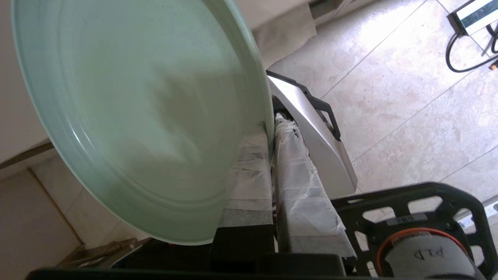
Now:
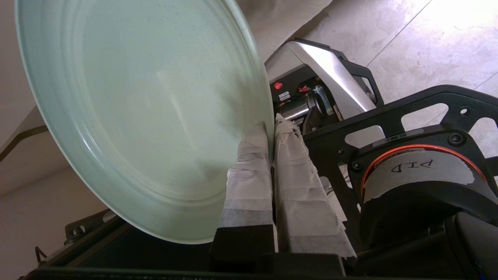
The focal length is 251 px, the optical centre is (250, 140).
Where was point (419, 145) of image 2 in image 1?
[425, 228]
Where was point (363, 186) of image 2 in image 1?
[384, 259]
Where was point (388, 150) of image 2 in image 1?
[401, 229]
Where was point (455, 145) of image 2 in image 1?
[449, 230]
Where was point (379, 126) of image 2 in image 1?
[390, 208]
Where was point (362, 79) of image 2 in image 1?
[322, 112]
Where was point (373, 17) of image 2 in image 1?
[330, 56]
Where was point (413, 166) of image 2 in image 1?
[431, 254]
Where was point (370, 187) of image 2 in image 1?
[397, 265]
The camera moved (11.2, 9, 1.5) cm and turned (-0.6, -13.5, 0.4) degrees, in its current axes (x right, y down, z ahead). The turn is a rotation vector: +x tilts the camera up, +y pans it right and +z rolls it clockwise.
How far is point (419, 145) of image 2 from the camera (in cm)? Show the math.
In image 1: (425, 228)
Lens distortion: small
With the camera's turn undone = (425, 228) rotated by (0.6, 13.5, -0.4) degrees = (532, 244)
Disparity in x = 532 - 419 = 113 px
Pixels from centre = 532 - 250 = 282 px
Depth = (focal length * move right - pixels from centre * move ahead) / disparity = (251 * 11.2 - 282 * 1.5) / 113 = (2811.2 - 423) / 113 = 2388.2 / 113 = 21.1 cm
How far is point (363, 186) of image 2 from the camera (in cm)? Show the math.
In image 1: (384, 259)
Lens distortion: small
With the camera's turn undone = (384, 259) rotated by (0.6, 13.5, -0.4) degrees = (473, 275)
Disparity in x = 473 - 363 = 110 px
Pixels from centre = 473 - 250 = 223 px
Depth = (focal length * move right - pixels from centre * move ahead) / disparity = (251 * 11.2 - 223 * 1.5) / 110 = (2811.2 - 334.5) / 110 = 2476.7 / 110 = 22.5 cm
